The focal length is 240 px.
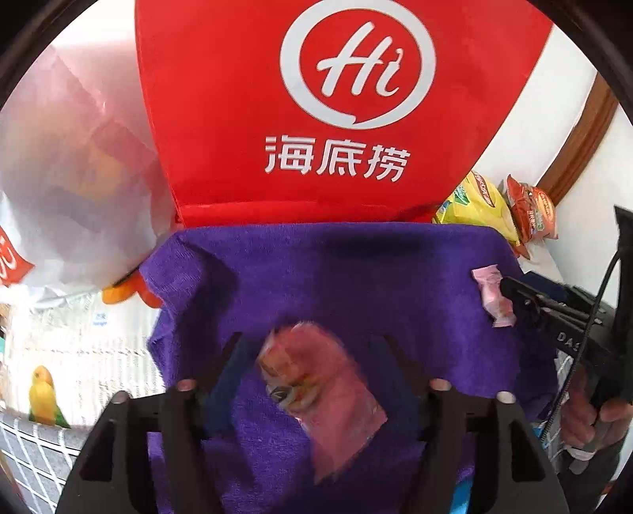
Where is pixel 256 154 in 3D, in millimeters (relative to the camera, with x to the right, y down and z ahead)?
(-33, -72, 129)

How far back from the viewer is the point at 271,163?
0.137 metres

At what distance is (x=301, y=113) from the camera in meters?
0.110

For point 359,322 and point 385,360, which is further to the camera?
point 359,322

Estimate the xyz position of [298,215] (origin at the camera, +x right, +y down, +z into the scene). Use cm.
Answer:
(-1.1, -4.4, 17.7)

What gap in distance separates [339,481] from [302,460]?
30 mm

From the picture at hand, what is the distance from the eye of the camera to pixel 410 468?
123 millimetres

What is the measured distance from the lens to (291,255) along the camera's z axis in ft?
0.608

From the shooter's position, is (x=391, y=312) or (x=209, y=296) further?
(x=391, y=312)

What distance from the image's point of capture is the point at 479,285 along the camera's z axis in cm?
20.6

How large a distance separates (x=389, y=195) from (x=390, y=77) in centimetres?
9.2

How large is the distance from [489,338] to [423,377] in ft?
0.564

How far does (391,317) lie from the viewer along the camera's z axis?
0.186 m

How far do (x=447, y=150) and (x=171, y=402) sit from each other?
20.7cm

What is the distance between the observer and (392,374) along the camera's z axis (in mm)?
84

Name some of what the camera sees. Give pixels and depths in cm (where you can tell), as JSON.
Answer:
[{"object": "crumpled pink snack packet", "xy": [325, 391]}, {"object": "purple towel", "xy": [316, 276], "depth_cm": 19.2}, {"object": "red Haidilao bag", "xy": [336, 111], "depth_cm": 11.1}]

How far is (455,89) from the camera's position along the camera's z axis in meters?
0.093

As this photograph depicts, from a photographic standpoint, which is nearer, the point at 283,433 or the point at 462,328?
the point at 283,433
